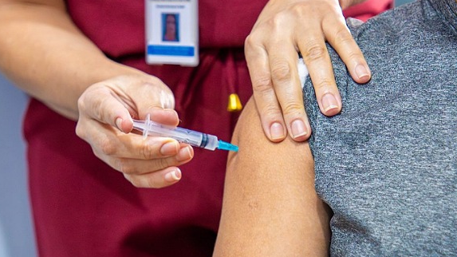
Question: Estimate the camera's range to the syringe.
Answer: 114.2 cm

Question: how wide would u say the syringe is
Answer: 1.4 cm

